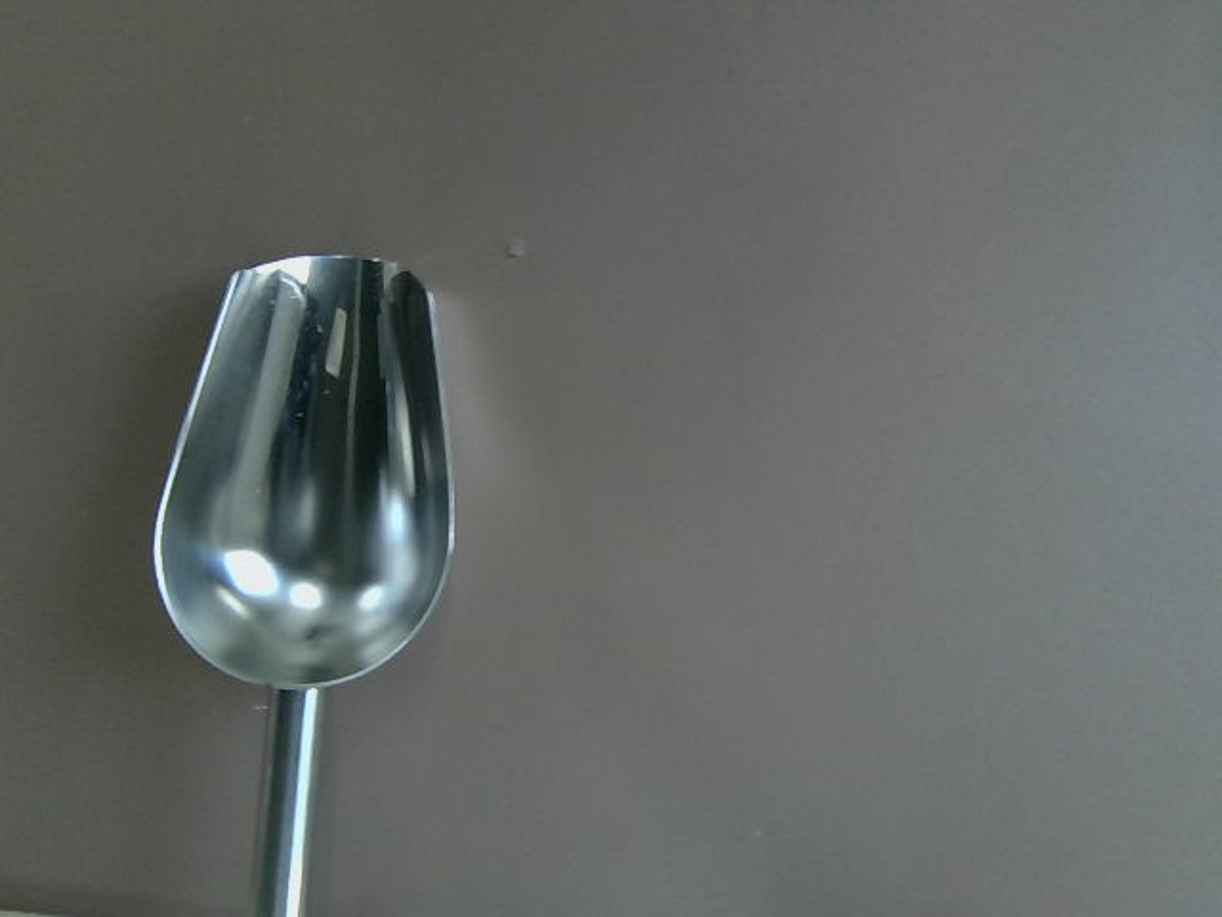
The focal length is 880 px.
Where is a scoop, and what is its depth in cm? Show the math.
Location: (287, 409)
Opposite edges: (155, 541), (425, 618)
Size in pixels = sqrt((425 - 155)^2 + (618 - 541)^2) = 281 px
Real size: about 8.8 cm
Distance = focal length * real size / size in pixels = 880 * 8.8 / 281 = 27.6 cm
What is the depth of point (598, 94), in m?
0.299
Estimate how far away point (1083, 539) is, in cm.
30.9
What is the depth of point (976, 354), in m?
0.304
